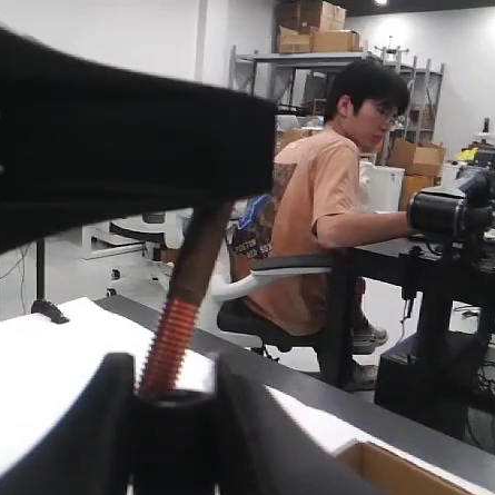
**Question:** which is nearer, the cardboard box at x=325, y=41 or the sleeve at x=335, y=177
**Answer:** The sleeve

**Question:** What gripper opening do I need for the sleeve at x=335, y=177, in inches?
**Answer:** Roughly 4.3in

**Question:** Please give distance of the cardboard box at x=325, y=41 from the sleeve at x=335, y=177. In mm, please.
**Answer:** Roughly 4187mm

